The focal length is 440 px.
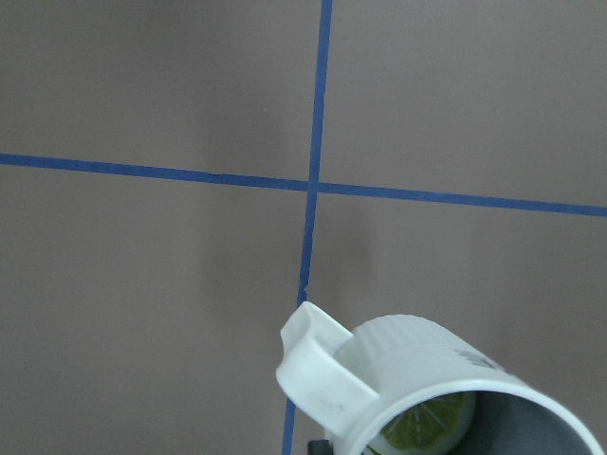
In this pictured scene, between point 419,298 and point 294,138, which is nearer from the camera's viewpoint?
point 294,138

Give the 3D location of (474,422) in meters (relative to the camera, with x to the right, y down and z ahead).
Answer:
(0.089, 0.100, 0.229)

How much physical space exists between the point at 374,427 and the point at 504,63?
0.391m

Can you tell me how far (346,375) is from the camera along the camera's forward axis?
0.160m

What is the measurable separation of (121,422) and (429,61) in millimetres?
470

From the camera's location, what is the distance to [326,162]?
42.5 cm

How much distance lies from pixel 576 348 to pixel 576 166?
196 millimetres

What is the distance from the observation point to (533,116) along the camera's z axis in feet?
1.421

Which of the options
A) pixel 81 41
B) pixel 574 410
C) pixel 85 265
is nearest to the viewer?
pixel 81 41

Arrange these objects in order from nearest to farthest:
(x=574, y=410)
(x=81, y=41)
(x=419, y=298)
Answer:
(x=81, y=41) → (x=419, y=298) → (x=574, y=410)

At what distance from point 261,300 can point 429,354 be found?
0.902 ft

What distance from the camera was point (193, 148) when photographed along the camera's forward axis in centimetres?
41.3

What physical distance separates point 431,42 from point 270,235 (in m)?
0.238

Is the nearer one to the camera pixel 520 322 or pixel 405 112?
pixel 405 112

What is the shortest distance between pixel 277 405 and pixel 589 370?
34.3 centimetres

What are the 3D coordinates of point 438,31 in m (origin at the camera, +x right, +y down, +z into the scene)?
(0.126, -0.186, 0.414)

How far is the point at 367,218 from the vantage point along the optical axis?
436mm

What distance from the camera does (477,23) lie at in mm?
415

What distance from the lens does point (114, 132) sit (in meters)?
0.406

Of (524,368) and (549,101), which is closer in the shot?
(549,101)

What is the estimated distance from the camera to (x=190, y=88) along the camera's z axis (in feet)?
1.328

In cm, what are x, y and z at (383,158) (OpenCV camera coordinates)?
(7.7, -6.9, 42.8)

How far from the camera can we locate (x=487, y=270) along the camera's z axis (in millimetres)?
455
